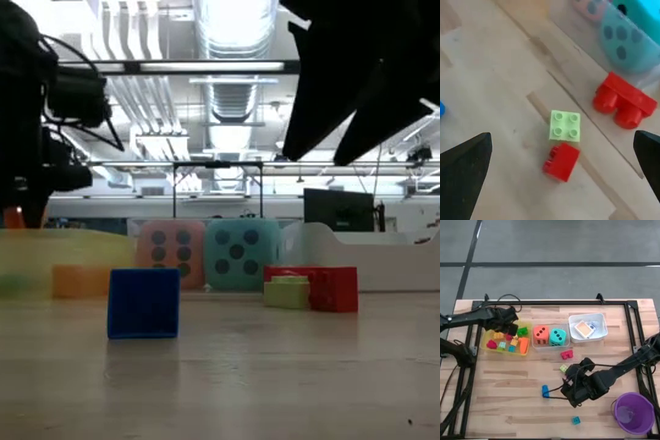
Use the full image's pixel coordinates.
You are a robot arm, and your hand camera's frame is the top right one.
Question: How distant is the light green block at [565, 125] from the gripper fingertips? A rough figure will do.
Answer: The light green block at [565, 125] is 0.10 m away.

